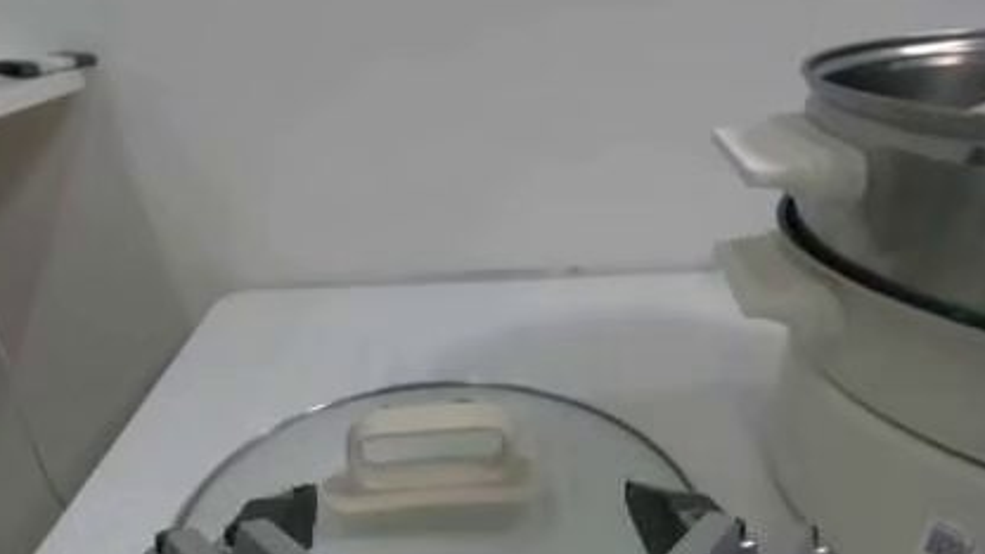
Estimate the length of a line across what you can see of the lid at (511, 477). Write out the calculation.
Physical size ≈ 27.4 cm
Edges: (211, 477), (683, 477)
Size in the image = 683 - 211 = 472 px
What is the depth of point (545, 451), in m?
0.467
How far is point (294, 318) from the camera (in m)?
0.665
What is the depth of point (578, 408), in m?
0.507
